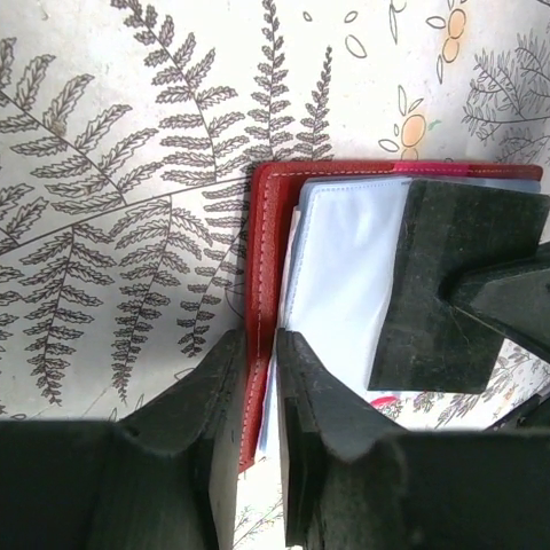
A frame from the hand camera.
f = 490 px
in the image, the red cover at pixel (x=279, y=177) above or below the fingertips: above
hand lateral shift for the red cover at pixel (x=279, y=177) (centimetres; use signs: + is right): 0.5
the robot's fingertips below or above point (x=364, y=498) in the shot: above
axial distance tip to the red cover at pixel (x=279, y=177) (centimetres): 2.7
